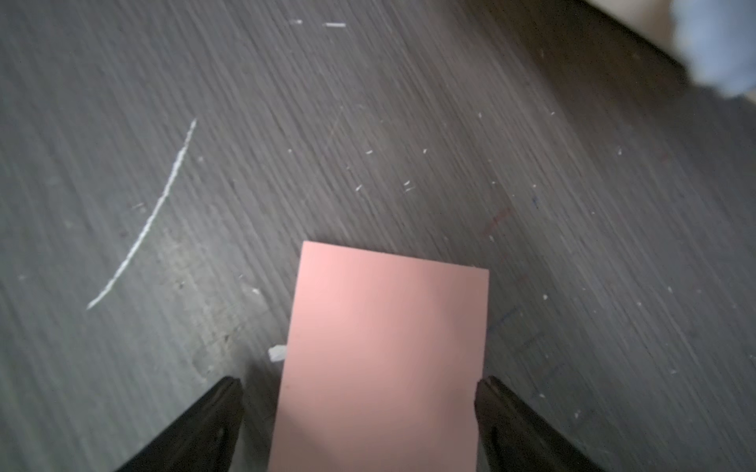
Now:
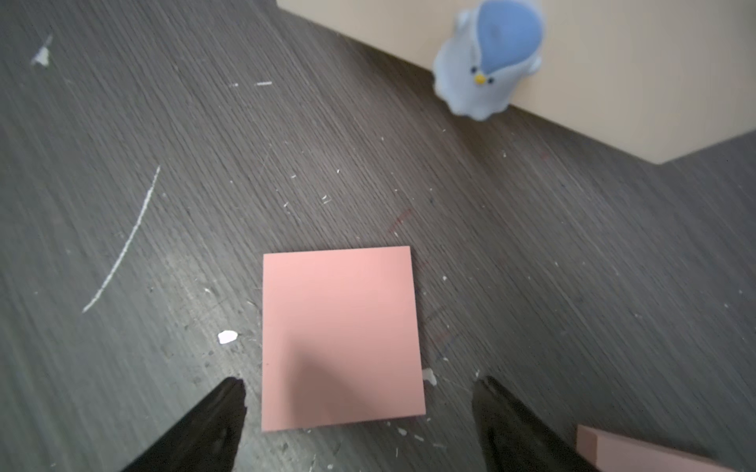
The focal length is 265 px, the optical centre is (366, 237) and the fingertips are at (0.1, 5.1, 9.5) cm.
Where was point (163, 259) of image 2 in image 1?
[199, 245]
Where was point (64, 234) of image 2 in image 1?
[62, 200]
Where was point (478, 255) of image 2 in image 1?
[585, 272]
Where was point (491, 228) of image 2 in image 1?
[601, 240]
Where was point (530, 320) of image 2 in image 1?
[638, 355]
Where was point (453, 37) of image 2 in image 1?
out of view
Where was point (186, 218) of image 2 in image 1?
[229, 193]
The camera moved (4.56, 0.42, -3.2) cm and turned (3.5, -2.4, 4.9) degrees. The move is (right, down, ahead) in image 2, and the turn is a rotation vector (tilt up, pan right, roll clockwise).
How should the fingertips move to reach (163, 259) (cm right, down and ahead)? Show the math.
In image 1: (199, 245)
Lens distortion: small
Without the rotation = (199, 245) rotated by (-3.5, 2.4, -4.9) degrees = (215, 274)
Shift in x = 215 - 163 = 52 px
Pixels from centre = 215 - 366 = -151 px
Depth = (focal length * move right - pixels from centre * move ahead) / shift = (265 * 4.56 - (-151) * (-3.2)) / 52 = (1208.4 - 483.2) / 52 = 725.2 / 52 = 13.9 cm
Right of the camera = (x - centre x) * depth / focal length = (163 - 366) * 13.9 / 265 = -10.6 cm
Down from the camera = (y - centre y) * depth / focal length = (259 - 237) * 13.9 / 265 = 1.2 cm
From the fingertips = (right, down, depth) - fingertips = (-10.6, 1.2, 13.9) - (0.1, 5.1, 9.5) = (-10.7, -3.9, 4.4) cm
Is that point where the fingertips would close? no
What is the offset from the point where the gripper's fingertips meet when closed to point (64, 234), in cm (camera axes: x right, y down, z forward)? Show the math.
In image 1: (62, 200)
Lens distortion: small
Without the rotation = (62, 200) rotated by (-3.5, 2.4, -4.9) degrees = (86, 242)
Shift in x = 86 - 64 = 22 px
Pixels from centre = 86 - 366 = -280 px
Depth = (focal length * move right - pixels from centre * move ahead) / shift = (265 * 4.56 - (-280) * (-3.2)) / 22 = (1208.4 - 896) / 22 = 312.4 / 22 = 14.2 cm
Right of the camera = (x - centre x) * depth / focal length = (64 - 366) * 14.2 / 265 = -16.2 cm
Down from the camera = (y - centre y) * depth / focal length = (234 - 237) * 14.2 / 265 = -0.2 cm
From the fingertips = (right, down, depth) - fingertips = (-16.2, -0.2, 14.2) - (0.1, 5.1, 9.5) = (-16.3, -5.3, 4.7) cm
Is that point where the fingertips would close? no
